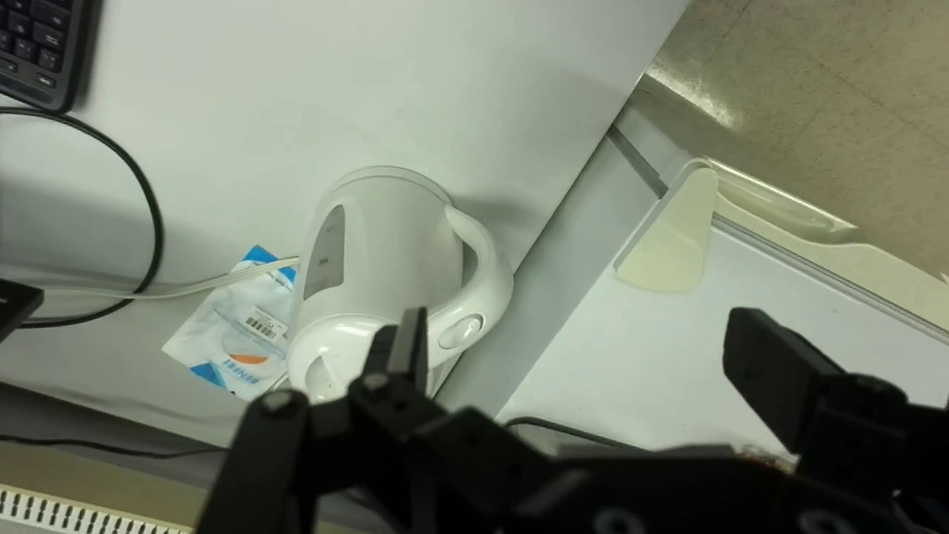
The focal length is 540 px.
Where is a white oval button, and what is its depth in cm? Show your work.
Position in the image: (460, 332)
Edges: (440, 346), (482, 318)
Size in the image = √((482 - 440)² + (346 - 318)²) = 50 px
Physical size ≈ 3.6 cm
Depth = focal length · physical size / size in the image = 540 · 3.6 / 50 = 38.9 cm
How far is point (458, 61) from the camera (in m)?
0.510
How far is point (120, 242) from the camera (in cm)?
59.7
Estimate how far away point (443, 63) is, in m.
0.511
